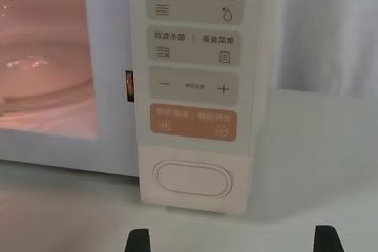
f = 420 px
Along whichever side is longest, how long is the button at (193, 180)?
5.6 cm or so.

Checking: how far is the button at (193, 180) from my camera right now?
Depth: 29.7 cm.

